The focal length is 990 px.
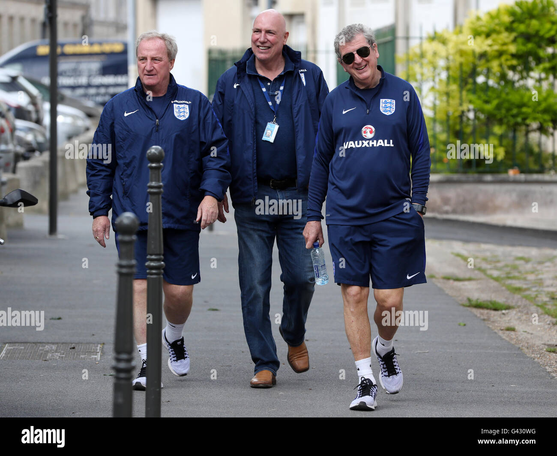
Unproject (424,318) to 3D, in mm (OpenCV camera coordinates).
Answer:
(1229, 759, 8336)

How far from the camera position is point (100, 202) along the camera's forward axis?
5742 millimetres

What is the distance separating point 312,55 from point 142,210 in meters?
21.3

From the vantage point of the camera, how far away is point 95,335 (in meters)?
7.24

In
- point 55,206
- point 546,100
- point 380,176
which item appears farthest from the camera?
point 546,100

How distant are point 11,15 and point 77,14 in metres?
8.92

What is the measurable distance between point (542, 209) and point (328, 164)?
1029cm

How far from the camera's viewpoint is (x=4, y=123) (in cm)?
1438

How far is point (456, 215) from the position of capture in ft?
51.9

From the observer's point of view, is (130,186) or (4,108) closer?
(130,186)

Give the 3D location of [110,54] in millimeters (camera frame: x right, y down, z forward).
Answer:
(-6506, -6746, 38500)

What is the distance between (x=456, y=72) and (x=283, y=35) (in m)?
10.5

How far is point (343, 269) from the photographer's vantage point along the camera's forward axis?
5477mm

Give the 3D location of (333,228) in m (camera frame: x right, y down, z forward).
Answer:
(0.31, 0.00, 5.53)

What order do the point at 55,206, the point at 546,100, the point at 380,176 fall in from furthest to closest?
the point at 546,100 → the point at 55,206 → the point at 380,176

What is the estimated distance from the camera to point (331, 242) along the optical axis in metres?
5.56

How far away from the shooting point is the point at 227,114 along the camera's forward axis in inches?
235

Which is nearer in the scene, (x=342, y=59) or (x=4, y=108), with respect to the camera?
(x=342, y=59)

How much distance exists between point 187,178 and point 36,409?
1.54 meters

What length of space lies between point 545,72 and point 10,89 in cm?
1305

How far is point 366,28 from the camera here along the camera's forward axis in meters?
5.55

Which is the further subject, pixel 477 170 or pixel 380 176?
pixel 477 170

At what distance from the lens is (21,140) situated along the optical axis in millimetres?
20516
